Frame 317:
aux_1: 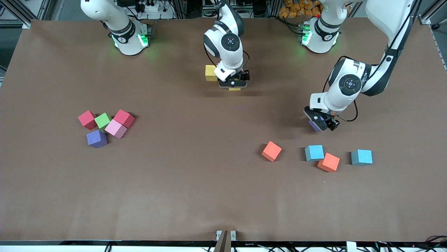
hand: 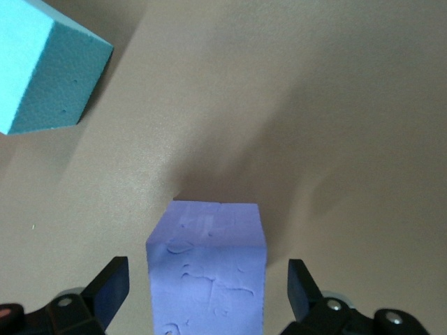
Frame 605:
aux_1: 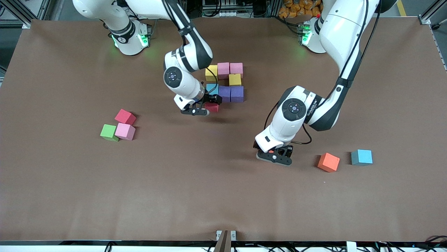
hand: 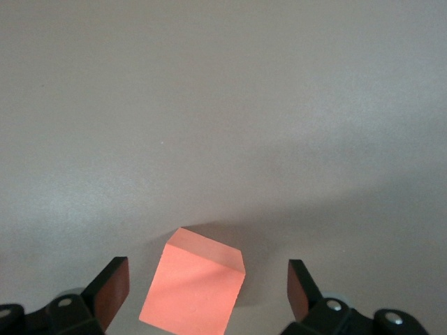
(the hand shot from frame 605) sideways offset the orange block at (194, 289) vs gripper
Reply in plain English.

For the fingers to line up with the orange block at (194, 289), the hand should shift 1.2 cm left.

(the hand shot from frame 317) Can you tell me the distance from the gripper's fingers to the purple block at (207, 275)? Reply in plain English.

Measured at the fingertips, my distance to the purple block at (207, 275) is 2.3 cm.

